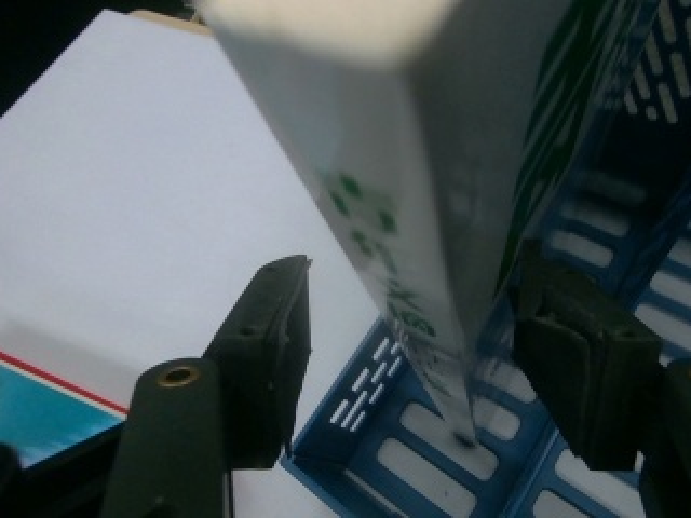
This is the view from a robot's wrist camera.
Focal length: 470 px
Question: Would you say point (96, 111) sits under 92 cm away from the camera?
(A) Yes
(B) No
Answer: (A) Yes

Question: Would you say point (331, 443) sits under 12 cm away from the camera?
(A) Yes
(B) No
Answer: (B) No

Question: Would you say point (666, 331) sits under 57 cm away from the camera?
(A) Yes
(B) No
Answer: (A) Yes

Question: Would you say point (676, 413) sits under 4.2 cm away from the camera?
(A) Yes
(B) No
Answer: (B) No

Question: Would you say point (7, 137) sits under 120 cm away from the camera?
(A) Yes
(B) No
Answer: (A) Yes

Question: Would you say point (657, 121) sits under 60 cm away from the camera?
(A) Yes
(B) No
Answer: (A) Yes

